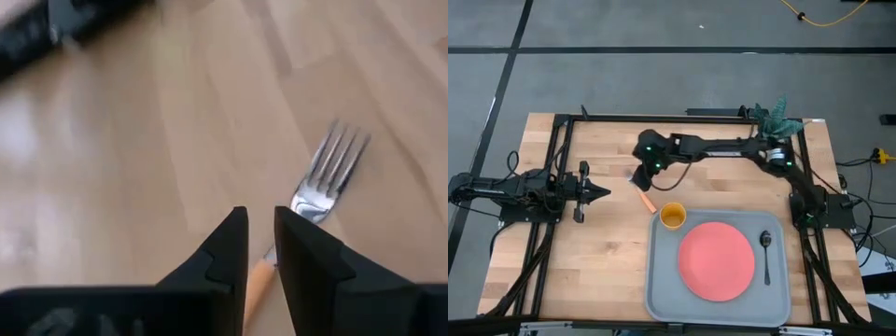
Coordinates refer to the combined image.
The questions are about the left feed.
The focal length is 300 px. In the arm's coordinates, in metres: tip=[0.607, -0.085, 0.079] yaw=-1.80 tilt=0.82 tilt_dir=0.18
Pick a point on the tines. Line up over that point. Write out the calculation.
Tines: pixel (330, 172)
Spot straight below the gripper: (307, 244)
Offset right in the picture ≈ 0.018 m
Offset up in the picture ≈ 0.041 m
Picture right, in the arm's axes = (cos(yaw), sin(yaw)) = (cos(-1.80), sin(-1.80)) = (-0.227, -0.974)
Picture up, in the arm's axes = (-sin(yaw), cos(yaw)) = (0.974, -0.227)
Move = offset right × picture right + offset up × picture up = 0.018 × (-0.227, -0.974) + 0.041 × (0.974, -0.227) = (0.036, -0.027) m
Goal = tip + move = (0.607, -0.085) + (0.036, -0.027) = (0.643, -0.112) m
Length of the move = √(0.036² + (-0.027)²) = 0.045 m
Already lined up (within 0.02 m)? 0.045 ≥ 0.02, so no
